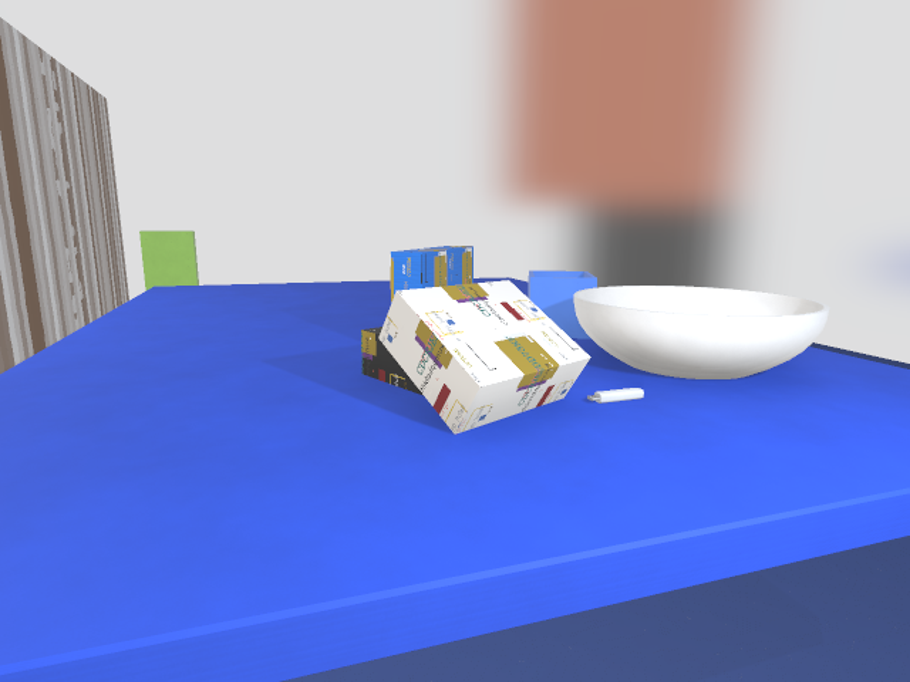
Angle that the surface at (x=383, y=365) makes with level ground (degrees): 90
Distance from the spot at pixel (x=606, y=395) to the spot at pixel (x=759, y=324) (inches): 5.4
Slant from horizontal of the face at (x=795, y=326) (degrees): 83
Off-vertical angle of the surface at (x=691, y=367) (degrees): 53
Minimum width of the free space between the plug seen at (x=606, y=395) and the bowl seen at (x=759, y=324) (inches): 1.8
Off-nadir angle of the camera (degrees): 78
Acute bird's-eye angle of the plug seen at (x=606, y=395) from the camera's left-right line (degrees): 20
